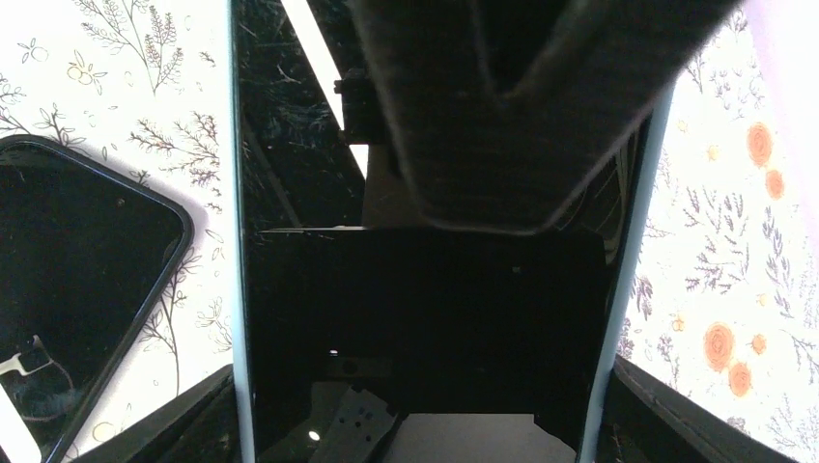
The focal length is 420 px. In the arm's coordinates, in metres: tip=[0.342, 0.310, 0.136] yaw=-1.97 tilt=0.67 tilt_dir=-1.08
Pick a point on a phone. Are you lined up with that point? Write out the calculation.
Phone: pixel (425, 309)
Going straight down, the gripper lands at: (419, 382)
Offset right in the picture: about -0.006 m
Offset up in the picture: about 0.018 m
Picture right, in the arm's axes = (cos(yaw), sin(yaw)) = (cos(-1.97), sin(-1.97)) = (-0.389, -0.921)
Picture up, in the arm's axes = (-sin(yaw), cos(yaw)) = (0.921, -0.389)
Move = offset right * picture right + offset up * picture up = -0.006 * (-0.389, -0.921) + 0.018 * (0.921, -0.389) = (0.019, -0.001) m
New position = tip + move = (0.342, 0.310) + (0.019, -0.001) = (0.361, 0.309) m
Length of the move = sqrt(0.019^2 + (-0.001)^2) = 0.019 m
Lined up (within 0.02 m)? 0.019 < 0.02, so yes
